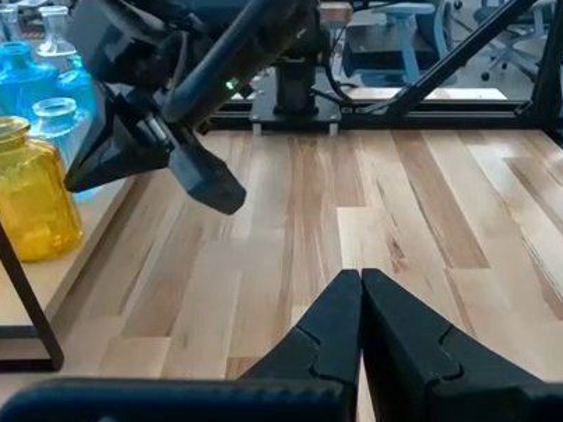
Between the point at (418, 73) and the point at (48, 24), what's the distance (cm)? 164.8
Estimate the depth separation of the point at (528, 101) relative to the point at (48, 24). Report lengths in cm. 10.0
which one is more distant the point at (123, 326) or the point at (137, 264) point at (137, 264)
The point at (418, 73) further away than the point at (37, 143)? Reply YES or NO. YES.
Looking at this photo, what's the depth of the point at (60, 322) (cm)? 36.1
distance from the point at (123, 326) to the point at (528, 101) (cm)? 60.4
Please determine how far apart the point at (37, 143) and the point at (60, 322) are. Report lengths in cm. 13.6
